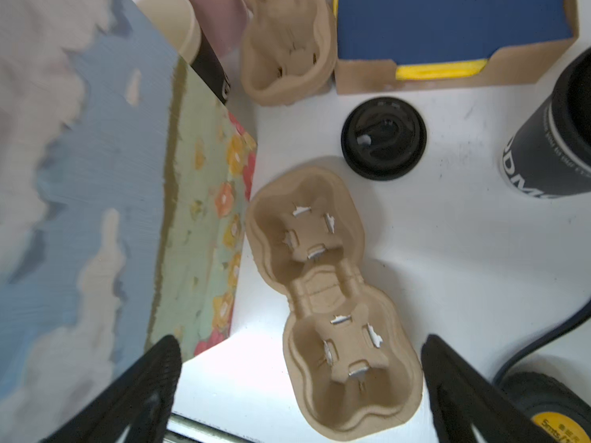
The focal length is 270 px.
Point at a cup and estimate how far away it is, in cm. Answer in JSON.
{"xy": [165, 6], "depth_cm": 26.0}
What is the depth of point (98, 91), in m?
0.128
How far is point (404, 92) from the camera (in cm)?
29.9
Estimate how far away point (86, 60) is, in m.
0.121
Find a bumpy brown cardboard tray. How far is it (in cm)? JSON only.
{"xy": [353, 366], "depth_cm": 25.4}
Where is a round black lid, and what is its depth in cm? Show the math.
Location: (383, 130)
Edges: (383, 97), (383, 180)
Apparent size = 180 - 97 = 83 px
Actual size ~ 8.4 cm
Distance = focal length * actual size / apparent size = 270 * 8.4 / 83 = 27.3 cm
